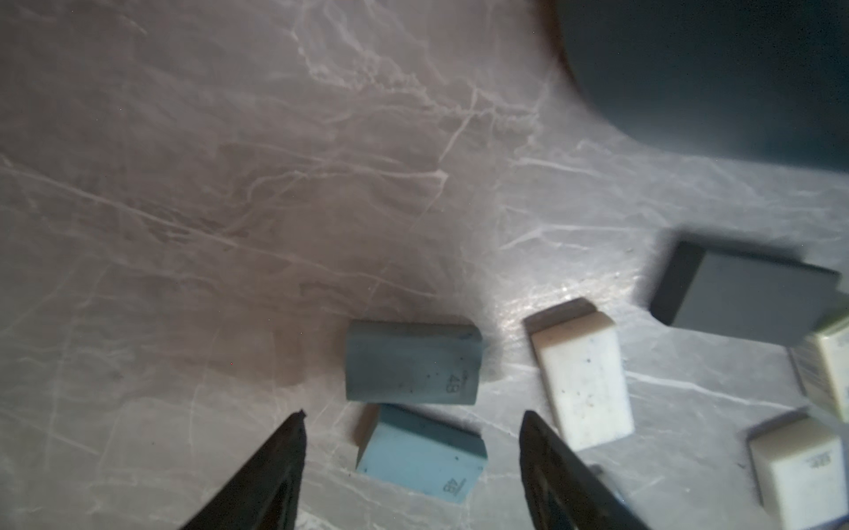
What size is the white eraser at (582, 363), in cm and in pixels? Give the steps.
Actual span: about 4.6 cm
Endpoints: (569, 320), (606, 442)
Span in pixels = sqrt((606 - 569)^2 + (442 - 320)^2) = 127 px
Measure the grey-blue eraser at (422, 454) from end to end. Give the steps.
Actual span: about 4.4 cm
Endpoints: (369, 436), (479, 475)
Span in pixels = sqrt((479 - 369)^2 + (475 - 436)^2) = 117 px
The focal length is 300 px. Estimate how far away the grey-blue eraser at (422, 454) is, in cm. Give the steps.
Distance = focal length * actual span / span in pixels = 300 * 4.4 / 117 = 11.3 cm
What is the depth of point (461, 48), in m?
0.078
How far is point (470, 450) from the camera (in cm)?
11.0
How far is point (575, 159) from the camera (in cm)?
8.6
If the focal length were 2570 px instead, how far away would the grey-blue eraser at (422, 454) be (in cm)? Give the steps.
Distance = focal length * actual span / span in pixels = 2570 * 4.4 / 117 = 96.6 cm
